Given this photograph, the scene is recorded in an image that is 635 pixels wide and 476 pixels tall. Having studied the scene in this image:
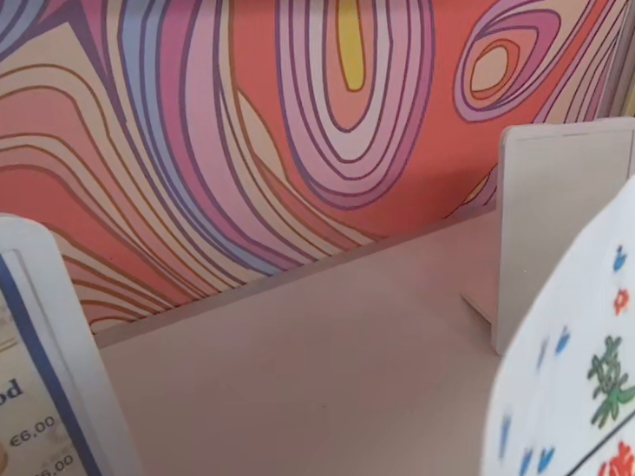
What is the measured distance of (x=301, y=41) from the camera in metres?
0.59

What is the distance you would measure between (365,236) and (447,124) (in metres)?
0.17

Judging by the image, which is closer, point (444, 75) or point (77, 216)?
point (77, 216)

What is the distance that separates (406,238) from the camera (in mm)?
759

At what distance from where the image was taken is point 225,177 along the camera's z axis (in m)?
0.63

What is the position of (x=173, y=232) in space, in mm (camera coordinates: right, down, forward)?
(-127, -4, 631)

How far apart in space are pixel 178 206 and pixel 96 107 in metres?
0.11

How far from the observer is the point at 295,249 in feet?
2.33

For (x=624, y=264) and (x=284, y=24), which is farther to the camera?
(x=284, y=24)

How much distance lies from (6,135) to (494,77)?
0.50m

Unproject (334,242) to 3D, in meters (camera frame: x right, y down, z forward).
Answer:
(0.026, 0.005, 0.731)

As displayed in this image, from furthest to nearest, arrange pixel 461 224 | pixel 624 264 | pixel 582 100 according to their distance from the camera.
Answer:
pixel 582 100
pixel 461 224
pixel 624 264

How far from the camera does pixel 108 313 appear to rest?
636 millimetres

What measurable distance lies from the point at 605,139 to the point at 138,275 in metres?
0.47

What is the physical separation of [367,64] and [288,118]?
0.326 feet

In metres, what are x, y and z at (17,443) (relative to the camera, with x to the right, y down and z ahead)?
(-0.096, 0.067, 0.240)

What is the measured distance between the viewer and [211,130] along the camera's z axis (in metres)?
0.60

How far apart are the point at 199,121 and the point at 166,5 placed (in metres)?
0.10

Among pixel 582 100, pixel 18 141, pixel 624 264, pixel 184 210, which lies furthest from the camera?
pixel 582 100

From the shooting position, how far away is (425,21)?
640 millimetres

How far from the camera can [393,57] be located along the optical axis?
0.65m

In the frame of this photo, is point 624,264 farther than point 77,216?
No

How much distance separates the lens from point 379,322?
0.62m
